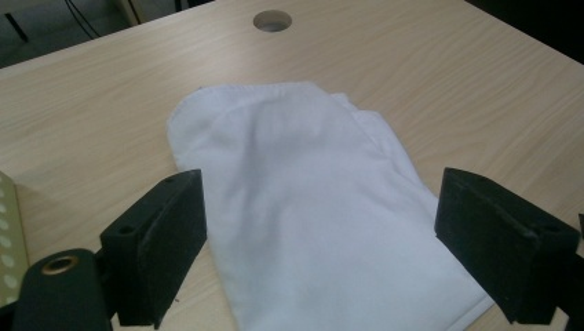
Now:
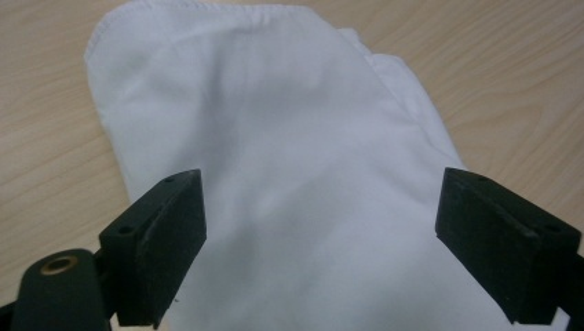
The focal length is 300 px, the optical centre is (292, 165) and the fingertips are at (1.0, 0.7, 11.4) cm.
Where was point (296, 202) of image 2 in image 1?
[306, 214]
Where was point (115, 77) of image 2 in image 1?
[188, 135]
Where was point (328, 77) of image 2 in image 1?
[325, 129]
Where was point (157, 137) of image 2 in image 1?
[216, 172]
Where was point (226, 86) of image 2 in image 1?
[259, 137]
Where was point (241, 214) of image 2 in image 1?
[270, 224]
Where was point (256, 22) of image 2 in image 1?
[277, 95]
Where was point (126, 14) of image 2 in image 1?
[197, 96]
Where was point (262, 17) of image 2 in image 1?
[280, 91]
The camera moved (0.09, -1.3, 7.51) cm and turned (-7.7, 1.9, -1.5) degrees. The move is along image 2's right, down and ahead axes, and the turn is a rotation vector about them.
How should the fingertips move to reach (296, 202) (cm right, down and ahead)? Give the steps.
In image 1: (306, 214)
Lens distortion: small
Without the rotation = (306, 214) rotated by (7.7, -1.9, 1.5) degrees = (295, 173)
Parallax in y = 173 − 202 = -29 px
Pixels from centre = 173 − 165 = 8 px
Depth = (focal length × move down − pixels from centre × move ahead) ÷ parallax = (300 × (-1.3) − 8 × 7.51) ÷ (-29) = (-390 − 60.08) ÷ (-29) = -450.08 ÷ (-29) = 15.5 cm
Right of the camera = (x − centre x) × depth ÷ focal length = (296 − 292) × 15.5 ÷ 300 = 0.2 cm
Down from the camera = (y − centre y) × depth ÷ focal length = (202 − 165) × 15.5 ÷ 300 = 1.9 cm
From the fingertips = (right, down, depth) − fingertips = (0.2, 1.9, 15.5) − (1.0, 0.7, 11.4) = (-0.8, 1.2, 4.1) cm
Would closing now pinch that exact spot? no
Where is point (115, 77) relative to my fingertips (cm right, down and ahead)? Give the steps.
In image 1: (188, 135)
Lens distortion: small
Without the rotation = (188, 135) rotated by (7.7, -1.9, 1.5) degrees = (175, 90)
Parallax in x = 175 − 115 = 60 px
Pixels from centre = 175 − 292 = -117 px
Depth = (focal length × move right − pixels from centre × move ahead) ÷ parallax = (300 × 0.09 − (-117) × 7.51) ÷ 60 = (27 − (-878.67)) ÷ 60 = 905.67 ÷ 60 = 15.1 cm
Right of the camera = (x − centre x) × depth ÷ focal length = (115 − 292) × 15.1 ÷ 300 = -8.9 cm
Down from the camera = (y − centre y) × depth ÷ focal length = (77 − 165) × 15.1 ÷ 300 = -4.4 cm
From the fingertips = (right, down, depth) − fingertips = (-8.9, -4.4, 15.1) − (1.0, 0.7, 11.4) = (-9.9, -5.1, 3.7) cm
Would closing now pinch that exact spot? no
